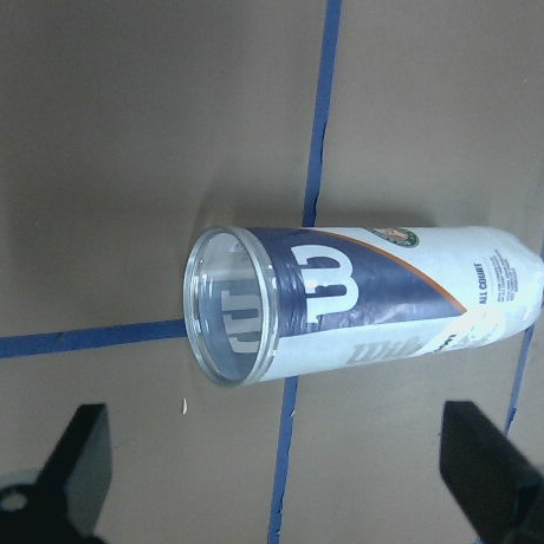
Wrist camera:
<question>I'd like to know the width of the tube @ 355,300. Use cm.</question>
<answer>about 6.5 cm</answer>
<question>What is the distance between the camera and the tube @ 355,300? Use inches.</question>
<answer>about 9.8 in</answer>
